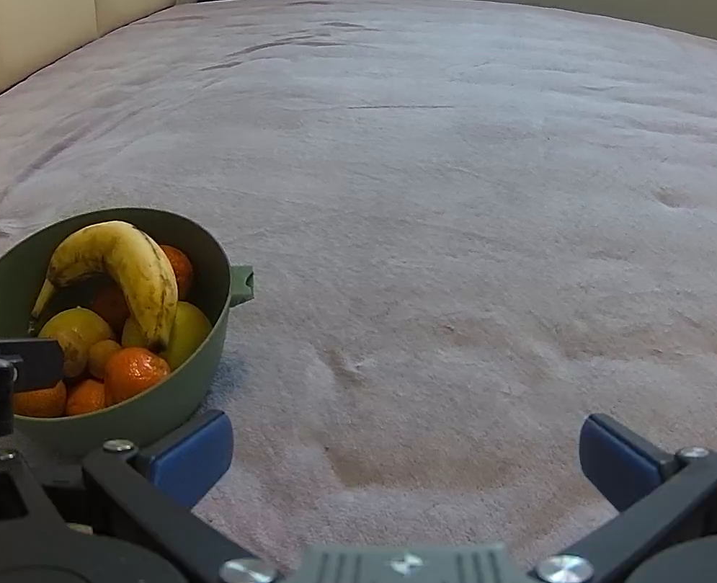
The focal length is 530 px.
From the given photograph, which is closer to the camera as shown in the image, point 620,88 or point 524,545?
point 524,545

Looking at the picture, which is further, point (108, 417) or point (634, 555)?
point (108, 417)

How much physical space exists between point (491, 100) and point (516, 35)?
1.436 feet

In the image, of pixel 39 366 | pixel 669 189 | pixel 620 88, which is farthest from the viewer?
pixel 620 88

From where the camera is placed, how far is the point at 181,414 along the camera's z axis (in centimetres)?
30.2

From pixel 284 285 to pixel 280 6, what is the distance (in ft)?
4.088

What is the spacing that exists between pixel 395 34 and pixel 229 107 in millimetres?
481

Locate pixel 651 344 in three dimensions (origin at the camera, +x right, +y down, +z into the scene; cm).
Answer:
(21.0, 3.8, 34.8)

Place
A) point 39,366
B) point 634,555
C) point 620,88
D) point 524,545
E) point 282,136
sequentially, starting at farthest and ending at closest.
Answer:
point 620,88 → point 282,136 → point 524,545 → point 39,366 → point 634,555

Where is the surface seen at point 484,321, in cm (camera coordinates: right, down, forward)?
(9.0, 2.1, 38.1)

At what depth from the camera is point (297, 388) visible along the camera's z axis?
34.5 cm

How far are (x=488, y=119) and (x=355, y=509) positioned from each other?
54.8cm

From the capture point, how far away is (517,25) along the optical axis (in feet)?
3.649

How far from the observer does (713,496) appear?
0.229 ft

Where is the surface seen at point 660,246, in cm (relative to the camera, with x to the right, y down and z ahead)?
(27.3, -4.1, 43.6)

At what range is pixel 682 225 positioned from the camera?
0.461 metres

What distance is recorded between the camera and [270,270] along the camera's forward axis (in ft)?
1.439

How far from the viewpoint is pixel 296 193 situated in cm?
53.7

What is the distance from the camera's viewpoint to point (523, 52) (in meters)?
0.927

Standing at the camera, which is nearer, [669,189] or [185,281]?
[185,281]

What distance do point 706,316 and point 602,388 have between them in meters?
0.129

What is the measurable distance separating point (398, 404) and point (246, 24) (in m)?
1.182

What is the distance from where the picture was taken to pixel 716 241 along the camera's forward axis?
0.441m
